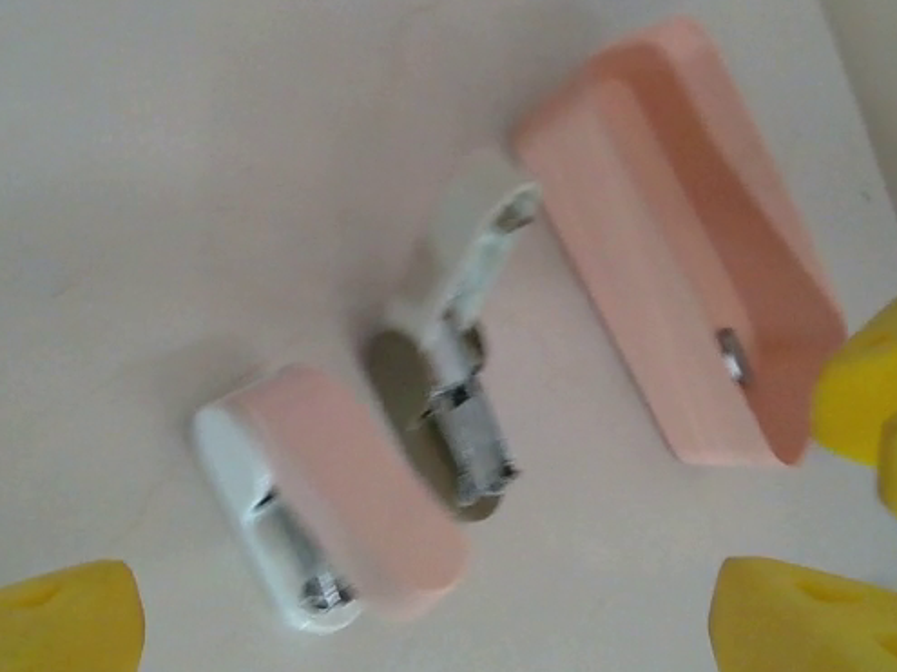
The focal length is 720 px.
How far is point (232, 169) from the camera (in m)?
0.202
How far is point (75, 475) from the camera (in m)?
0.156
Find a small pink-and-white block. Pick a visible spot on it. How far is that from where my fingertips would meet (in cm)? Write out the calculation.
Where the fingertips would meet: at (426, 595), depth ≈ 9.4 cm
Small pink-and-white block: at (330, 495), depth ≈ 15.4 cm
Forward = object depth − fingertip depth = 15.4 − 9.4 = 6.0 cm
Right of the fingertips ≈ -2.0 cm
Down from the fingertips ≈ 0.1 cm
Total distance = √(forward² + right² + down²) = √(6.0² + (-2.0)² + 0.1²) = 6.3 cm
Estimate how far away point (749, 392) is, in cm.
34.8
